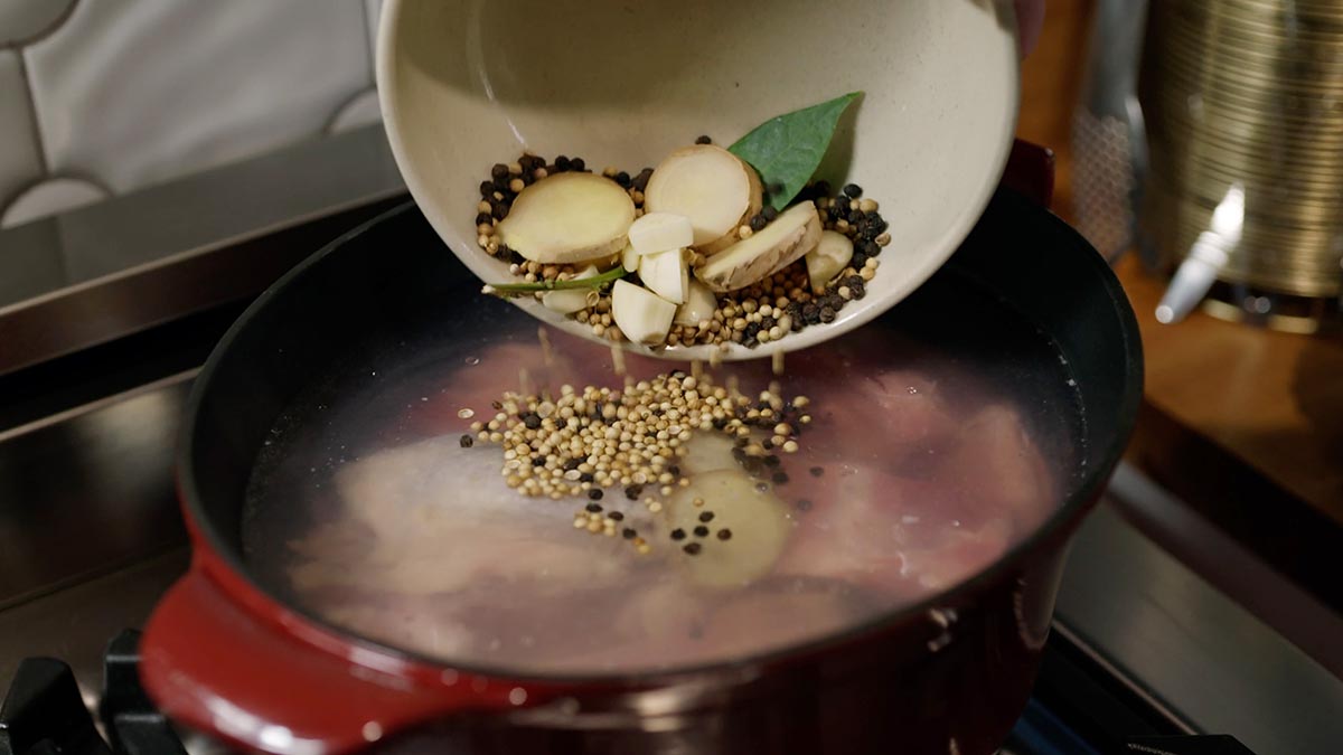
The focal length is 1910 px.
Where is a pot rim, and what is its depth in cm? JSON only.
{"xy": [639, 679], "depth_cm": 46.5}
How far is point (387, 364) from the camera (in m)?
0.654
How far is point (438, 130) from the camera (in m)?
0.625
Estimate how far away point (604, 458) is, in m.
0.610
